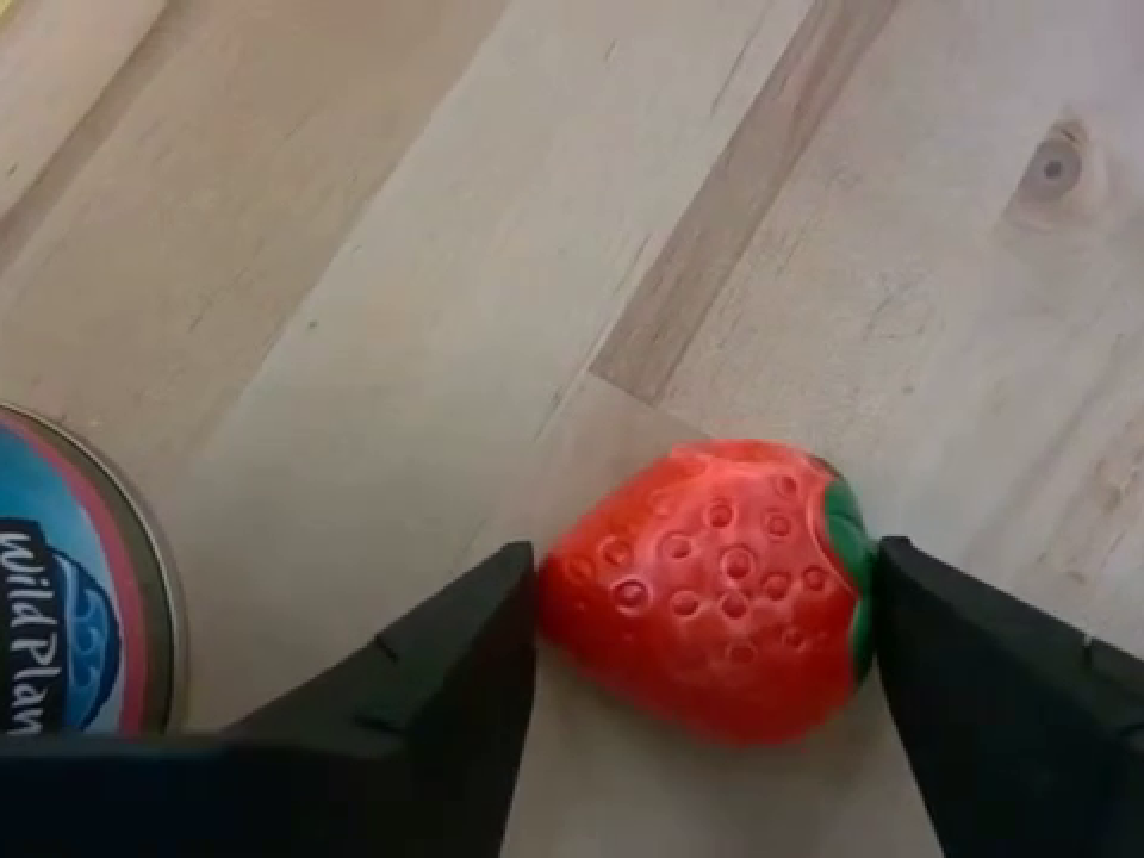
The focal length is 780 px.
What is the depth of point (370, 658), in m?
0.070
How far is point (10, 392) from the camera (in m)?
0.117
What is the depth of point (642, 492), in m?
0.102
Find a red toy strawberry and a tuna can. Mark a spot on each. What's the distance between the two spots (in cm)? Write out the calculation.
Red toy strawberry: pixel (704, 623), depth ≈ 9.4 cm
Tuna can: pixel (15, 585), depth ≈ 8.7 cm
Offset across the image ≈ 7.9 cm
Depth offset = 9.4 - 8.7 = 0.7 cm
Total distance = √(offset across the image² + depth offset²) = √(7.9² + 0.7²) = 7.9 cm
